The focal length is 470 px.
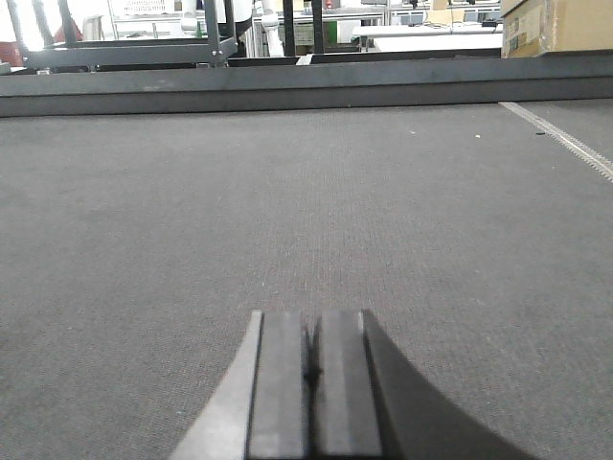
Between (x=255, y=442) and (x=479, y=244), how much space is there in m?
0.380

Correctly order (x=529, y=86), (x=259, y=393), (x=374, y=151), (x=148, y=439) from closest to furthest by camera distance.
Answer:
1. (x=259, y=393)
2. (x=148, y=439)
3. (x=374, y=151)
4. (x=529, y=86)

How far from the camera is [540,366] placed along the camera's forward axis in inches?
11.25

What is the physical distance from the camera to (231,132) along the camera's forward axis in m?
0.788

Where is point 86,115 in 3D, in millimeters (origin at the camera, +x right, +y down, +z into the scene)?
(-432, -194, 939)

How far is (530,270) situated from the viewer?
0.379 meters

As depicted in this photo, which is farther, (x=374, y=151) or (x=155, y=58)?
(x=155, y=58)

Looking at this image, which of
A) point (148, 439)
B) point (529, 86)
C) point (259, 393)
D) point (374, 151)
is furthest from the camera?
point (529, 86)

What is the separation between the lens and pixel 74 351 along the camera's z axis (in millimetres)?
317

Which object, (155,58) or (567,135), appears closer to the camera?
(567,135)

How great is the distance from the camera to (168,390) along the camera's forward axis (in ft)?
0.922

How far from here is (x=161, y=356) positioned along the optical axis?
30.7 centimetres

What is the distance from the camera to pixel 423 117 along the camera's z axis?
2.640 feet

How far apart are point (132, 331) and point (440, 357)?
0.682 ft

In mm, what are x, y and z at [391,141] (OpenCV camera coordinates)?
(125, -107, 697)

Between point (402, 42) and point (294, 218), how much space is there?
1930mm

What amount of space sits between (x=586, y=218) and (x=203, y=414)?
1.535 ft

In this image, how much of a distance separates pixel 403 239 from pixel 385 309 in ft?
0.348

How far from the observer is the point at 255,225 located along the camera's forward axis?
0.473 metres

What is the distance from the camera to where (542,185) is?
1.731 feet

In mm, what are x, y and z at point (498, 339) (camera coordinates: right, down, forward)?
(124, 81, 308)

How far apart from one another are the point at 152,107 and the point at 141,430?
0.778 metres

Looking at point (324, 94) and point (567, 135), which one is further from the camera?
point (324, 94)
